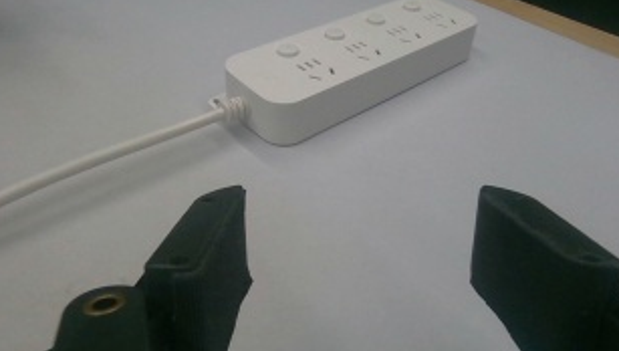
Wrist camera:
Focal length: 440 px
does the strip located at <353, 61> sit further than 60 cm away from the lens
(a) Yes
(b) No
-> b
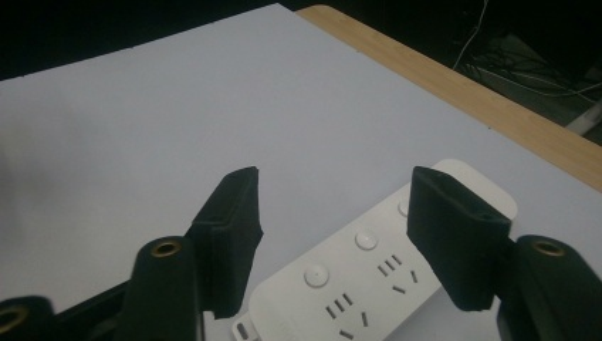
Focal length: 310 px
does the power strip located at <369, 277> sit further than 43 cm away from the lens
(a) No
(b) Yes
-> a
